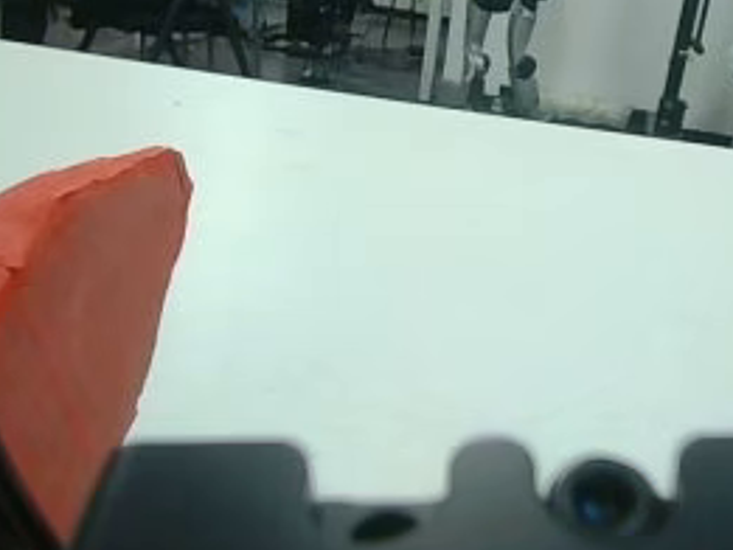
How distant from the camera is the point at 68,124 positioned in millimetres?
570

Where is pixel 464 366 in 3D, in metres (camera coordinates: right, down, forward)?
(0.035, 0.033, 0.302)

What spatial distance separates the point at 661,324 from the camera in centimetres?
34.2

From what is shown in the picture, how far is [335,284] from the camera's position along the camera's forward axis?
363mm

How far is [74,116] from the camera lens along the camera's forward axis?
58.9 cm

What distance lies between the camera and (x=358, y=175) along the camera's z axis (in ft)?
1.70

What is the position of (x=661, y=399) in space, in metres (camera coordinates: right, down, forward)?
(0.102, 0.044, 0.285)

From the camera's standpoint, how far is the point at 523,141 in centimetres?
63.5

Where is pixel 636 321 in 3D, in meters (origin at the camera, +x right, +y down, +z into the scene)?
(0.113, 0.020, 0.343)

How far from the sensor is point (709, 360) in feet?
1.03

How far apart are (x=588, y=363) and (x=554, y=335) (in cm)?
2.4

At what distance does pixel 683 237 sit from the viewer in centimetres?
45.1

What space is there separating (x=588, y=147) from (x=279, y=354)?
1.326 ft

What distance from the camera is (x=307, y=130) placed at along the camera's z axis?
0.61 m
